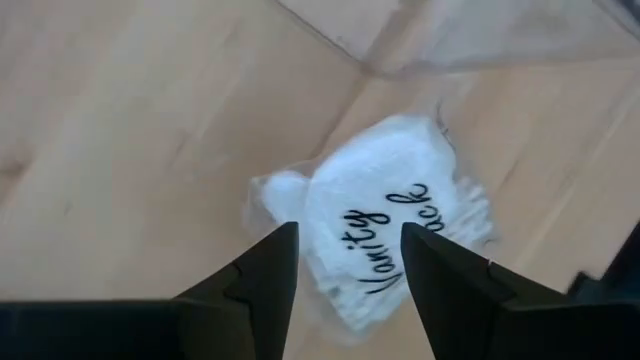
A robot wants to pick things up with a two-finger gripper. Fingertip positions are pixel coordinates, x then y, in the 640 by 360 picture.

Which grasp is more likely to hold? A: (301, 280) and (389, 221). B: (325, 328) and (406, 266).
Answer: B

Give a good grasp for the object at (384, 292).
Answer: [[369, 106], [459, 250]]

